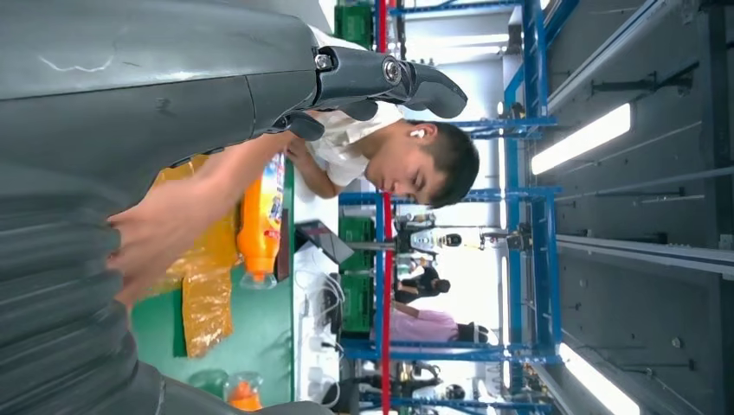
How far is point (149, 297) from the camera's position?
0.452 metres

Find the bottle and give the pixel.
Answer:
(260,217)

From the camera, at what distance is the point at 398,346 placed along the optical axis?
2394mm

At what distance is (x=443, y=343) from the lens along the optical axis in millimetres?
2363
